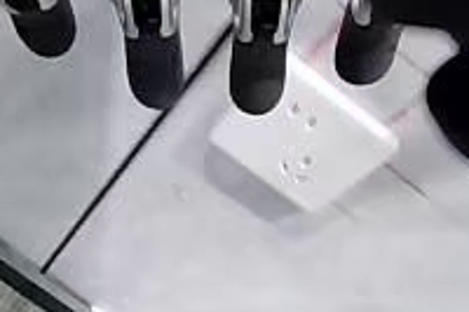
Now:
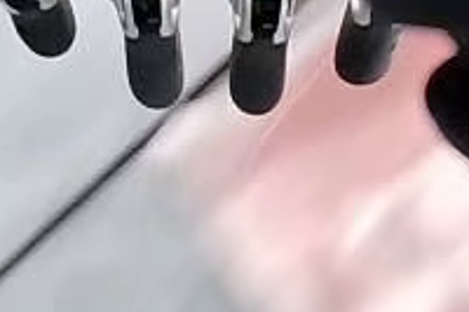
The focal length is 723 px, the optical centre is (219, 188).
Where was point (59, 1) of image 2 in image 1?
on the gripper
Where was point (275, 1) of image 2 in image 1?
on the gripper
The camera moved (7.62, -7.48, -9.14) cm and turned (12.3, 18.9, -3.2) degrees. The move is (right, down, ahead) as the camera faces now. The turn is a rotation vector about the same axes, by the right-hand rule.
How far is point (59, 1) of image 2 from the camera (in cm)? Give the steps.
Match in image 1: it moves with the camera, so can't triangulate
Depth by eye ≈ 15.1 cm
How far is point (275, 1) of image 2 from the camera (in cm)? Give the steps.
Match in image 1: it moves with the camera, so can't triangulate
Depth by eye ≈ 14.4 cm
